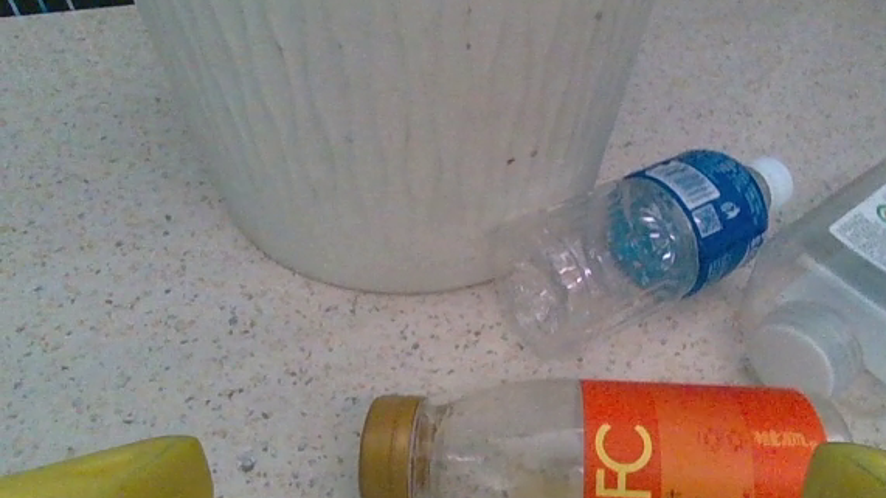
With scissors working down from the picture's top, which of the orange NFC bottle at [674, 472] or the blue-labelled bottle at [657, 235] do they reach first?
The blue-labelled bottle.

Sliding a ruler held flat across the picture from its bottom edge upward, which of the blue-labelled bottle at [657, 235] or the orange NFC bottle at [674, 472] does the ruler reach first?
The orange NFC bottle.

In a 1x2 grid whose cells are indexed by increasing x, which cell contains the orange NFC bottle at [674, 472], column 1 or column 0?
Column 1.

